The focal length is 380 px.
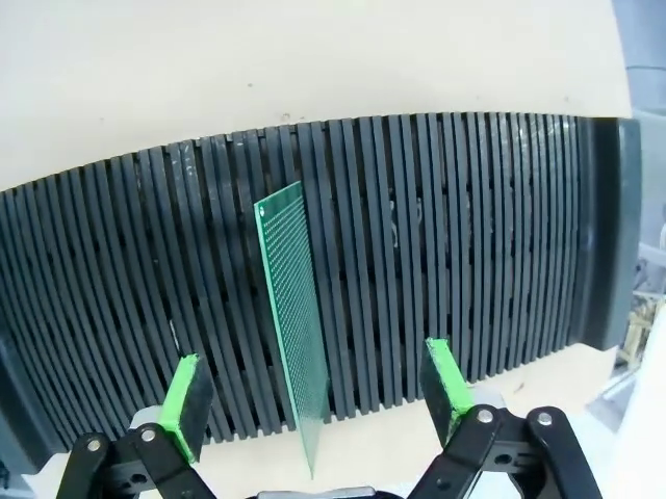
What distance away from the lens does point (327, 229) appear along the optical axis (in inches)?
7.55

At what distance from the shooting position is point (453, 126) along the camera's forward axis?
0.634 ft

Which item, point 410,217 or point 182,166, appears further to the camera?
point 410,217

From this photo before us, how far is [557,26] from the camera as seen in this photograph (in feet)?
0.692

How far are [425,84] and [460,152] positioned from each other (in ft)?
0.157

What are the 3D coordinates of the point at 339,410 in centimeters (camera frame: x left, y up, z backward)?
(-0.3, -9.5, -22.2)

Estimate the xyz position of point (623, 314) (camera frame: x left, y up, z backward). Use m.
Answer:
(-0.224, -0.044, -0.229)

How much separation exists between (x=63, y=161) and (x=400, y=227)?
0.195 meters

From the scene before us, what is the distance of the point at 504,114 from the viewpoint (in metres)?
0.197

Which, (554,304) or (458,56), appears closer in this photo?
(458,56)

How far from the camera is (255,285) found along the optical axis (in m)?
0.194

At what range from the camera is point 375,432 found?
0.845 feet

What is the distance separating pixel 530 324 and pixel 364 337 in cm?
12.2

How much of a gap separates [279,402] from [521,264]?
0.176 m

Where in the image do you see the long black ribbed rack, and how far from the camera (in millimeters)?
[468,238], 213 millimeters

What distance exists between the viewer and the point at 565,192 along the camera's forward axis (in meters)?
0.219

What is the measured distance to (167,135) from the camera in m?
0.182

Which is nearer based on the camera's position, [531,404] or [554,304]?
[554,304]
